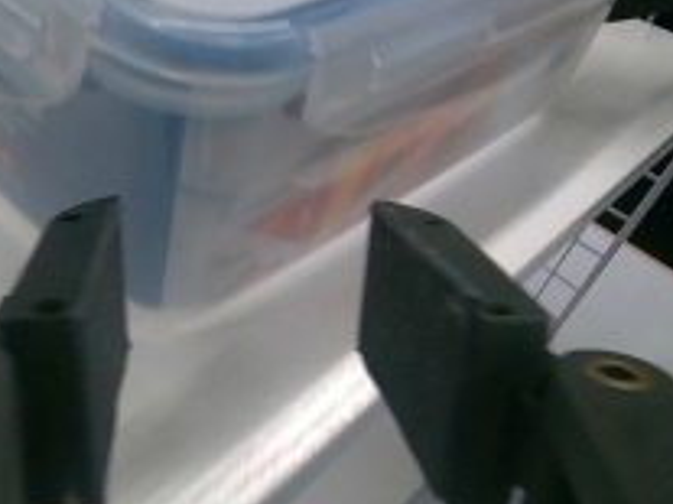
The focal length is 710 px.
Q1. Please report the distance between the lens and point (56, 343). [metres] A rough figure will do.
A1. 0.07

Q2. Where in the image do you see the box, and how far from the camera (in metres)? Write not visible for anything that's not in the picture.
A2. (290, 34), 0.12 m

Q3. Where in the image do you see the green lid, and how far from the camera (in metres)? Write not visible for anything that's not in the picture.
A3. not visible

